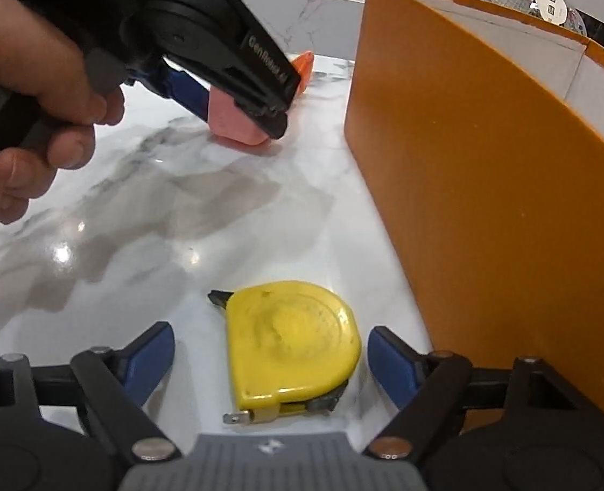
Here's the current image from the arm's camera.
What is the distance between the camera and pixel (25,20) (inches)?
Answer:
3.7 inches.
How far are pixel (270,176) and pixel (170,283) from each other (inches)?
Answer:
3.9 inches.
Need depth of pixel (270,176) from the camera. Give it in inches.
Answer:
10.0 inches.
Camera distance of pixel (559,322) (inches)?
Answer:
3.9 inches.
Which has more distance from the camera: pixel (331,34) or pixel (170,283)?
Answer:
Pixel (331,34).
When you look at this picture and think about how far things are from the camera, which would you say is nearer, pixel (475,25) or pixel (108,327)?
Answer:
Pixel (108,327).
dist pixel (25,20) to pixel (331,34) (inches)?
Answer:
49.3 inches.
